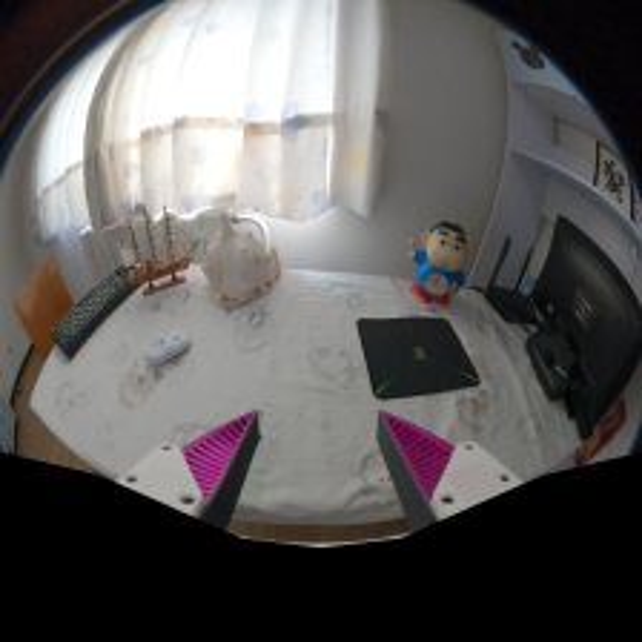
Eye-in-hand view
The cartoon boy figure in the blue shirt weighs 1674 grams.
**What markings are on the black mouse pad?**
It has a small green logo in the middle and green lines near its front corners.

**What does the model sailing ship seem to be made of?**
It seems to be made of wood.

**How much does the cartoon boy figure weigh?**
It weighs 1674 grams.

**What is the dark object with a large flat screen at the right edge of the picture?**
A black monitor

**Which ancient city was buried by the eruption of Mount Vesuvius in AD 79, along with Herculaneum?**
The city was Pompeii.

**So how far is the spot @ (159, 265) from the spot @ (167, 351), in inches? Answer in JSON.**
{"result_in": 10.5}

